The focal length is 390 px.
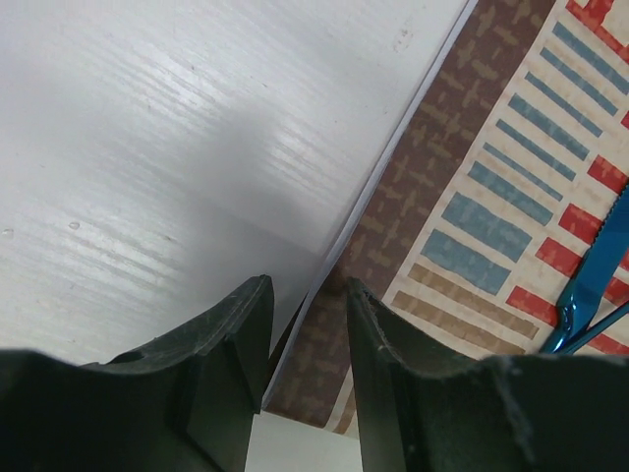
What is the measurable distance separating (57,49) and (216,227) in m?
0.075

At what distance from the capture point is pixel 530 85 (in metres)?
0.153

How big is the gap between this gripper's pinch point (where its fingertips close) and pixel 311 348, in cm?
3.0

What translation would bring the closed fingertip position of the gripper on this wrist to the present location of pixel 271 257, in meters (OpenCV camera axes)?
(-0.009, -0.012, 0.002)

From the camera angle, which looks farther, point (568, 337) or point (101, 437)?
point (568, 337)

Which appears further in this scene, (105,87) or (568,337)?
(568,337)

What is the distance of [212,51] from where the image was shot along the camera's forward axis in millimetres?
131

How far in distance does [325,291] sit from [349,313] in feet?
0.078

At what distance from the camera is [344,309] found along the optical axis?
0.163 m

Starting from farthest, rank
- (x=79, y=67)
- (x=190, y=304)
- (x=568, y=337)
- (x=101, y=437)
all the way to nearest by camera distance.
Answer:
(x=568, y=337)
(x=190, y=304)
(x=79, y=67)
(x=101, y=437)

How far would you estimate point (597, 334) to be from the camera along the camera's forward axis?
181 mm

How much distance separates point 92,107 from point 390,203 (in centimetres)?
11.2

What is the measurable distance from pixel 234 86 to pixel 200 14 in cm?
2.5

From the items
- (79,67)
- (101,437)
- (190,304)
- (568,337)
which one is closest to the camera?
(101,437)

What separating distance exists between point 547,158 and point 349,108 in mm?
92

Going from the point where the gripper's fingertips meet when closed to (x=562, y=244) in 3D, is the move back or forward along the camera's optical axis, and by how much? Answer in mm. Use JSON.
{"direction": "forward", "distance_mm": 25}

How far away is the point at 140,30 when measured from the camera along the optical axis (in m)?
0.125

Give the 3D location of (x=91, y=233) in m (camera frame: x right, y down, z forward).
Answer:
(-0.075, -0.005, 0.136)

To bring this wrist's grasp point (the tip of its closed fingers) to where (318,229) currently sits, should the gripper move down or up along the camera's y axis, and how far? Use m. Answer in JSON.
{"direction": "up", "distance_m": 0.023}

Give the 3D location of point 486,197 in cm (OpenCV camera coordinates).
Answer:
(7.7, -2.1, 16.2)

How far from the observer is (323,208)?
151 mm

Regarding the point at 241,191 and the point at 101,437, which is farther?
the point at 241,191

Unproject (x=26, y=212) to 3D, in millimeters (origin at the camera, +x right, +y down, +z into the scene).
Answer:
(-94, -12, 130)

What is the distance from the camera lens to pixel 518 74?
0.496ft

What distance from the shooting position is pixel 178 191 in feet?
0.455

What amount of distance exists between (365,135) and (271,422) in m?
0.124

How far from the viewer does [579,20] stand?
15.0 centimetres
